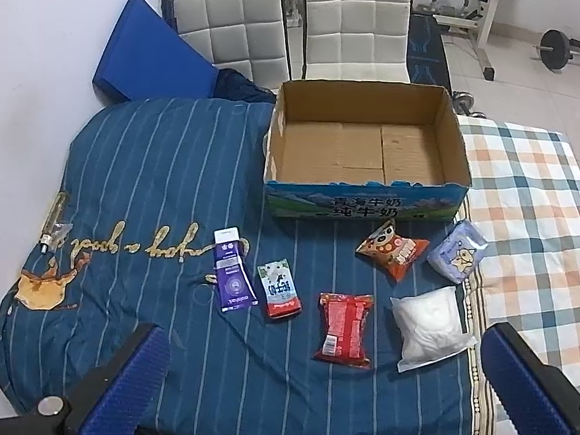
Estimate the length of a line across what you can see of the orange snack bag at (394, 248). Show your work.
Physical size ≈ 8.1 cm
Opposite edges: (373, 233), (413, 262)
Apparent size = √((413 - 373)² + (262 - 233)²) = 49 px
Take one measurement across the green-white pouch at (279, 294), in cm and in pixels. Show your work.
Physical size ≈ 9.0 cm
Opposite edges: (271, 262), (285, 317)
Apparent size = √((285 - 271)² + (317 - 262)²) = 57 px
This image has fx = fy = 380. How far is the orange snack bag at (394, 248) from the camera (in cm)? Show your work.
Depth = focal length · physical size / apparent size = 380 · 8.1 / 49 = 62.8 cm
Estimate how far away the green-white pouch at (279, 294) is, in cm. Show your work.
Depth = focal length · physical size / apparent size = 380 · 9.0 / 57 = 60.0 cm
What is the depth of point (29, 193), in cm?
56.7
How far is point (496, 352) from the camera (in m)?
0.104
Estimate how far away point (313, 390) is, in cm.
50.1
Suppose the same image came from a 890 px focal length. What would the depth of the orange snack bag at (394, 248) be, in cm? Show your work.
Depth = focal length · physical size / apparent size = 890 · 8.1 / 49 = 147.1 cm
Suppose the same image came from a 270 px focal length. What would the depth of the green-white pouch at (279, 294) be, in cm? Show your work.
Depth = focal length · physical size / apparent size = 270 · 9.0 / 57 = 42.6 cm
